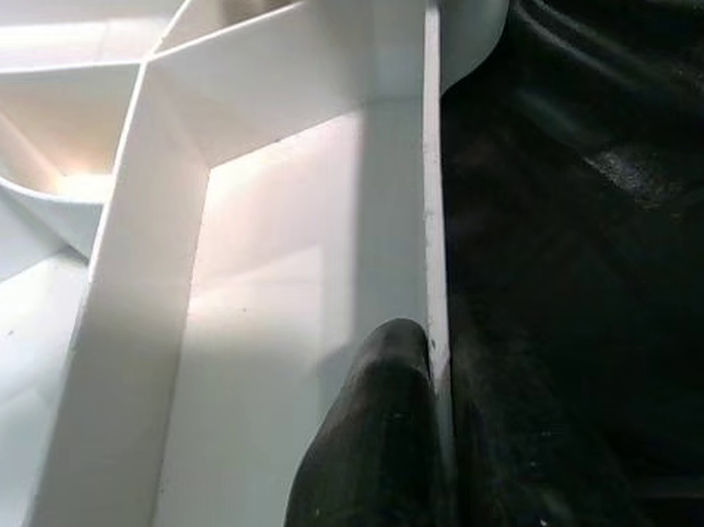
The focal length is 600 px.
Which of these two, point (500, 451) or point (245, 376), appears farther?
point (245, 376)

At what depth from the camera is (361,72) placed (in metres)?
0.153

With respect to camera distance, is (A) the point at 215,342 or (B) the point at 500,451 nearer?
(B) the point at 500,451

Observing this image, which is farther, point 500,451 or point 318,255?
point 318,255

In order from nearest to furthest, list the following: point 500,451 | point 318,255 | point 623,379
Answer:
1. point 500,451
2. point 623,379
3. point 318,255

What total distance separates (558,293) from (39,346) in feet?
0.363

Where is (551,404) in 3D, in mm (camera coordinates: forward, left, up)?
(68, -23, -16)

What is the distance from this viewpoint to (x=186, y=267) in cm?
14.5

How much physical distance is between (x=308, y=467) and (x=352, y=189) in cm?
9.3

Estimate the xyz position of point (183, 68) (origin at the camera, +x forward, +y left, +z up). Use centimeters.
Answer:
(14.3, 4.1, 4.7)

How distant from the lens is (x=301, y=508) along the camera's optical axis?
6.1 cm

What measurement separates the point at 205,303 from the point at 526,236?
0.075 m

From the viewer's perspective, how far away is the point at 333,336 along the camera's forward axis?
0.418 feet

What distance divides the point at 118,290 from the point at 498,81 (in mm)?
97

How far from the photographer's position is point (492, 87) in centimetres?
13.8

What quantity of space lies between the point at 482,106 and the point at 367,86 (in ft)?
0.113

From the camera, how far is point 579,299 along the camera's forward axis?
11.1 cm

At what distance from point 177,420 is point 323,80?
3.57 inches

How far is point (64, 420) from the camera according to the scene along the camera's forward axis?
97mm

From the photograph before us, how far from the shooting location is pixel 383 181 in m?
0.147

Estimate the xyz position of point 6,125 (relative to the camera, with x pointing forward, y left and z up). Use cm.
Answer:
(15.5, 9.0, 3.6)

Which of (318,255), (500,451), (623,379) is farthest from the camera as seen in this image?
(318,255)

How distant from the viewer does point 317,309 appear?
0.133 metres
